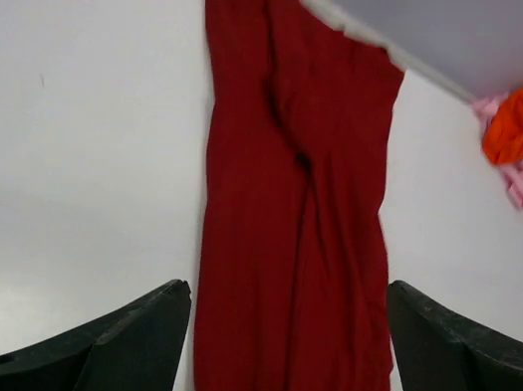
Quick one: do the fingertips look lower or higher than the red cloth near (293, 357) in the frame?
higher
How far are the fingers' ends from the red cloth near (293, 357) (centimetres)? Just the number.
22.7
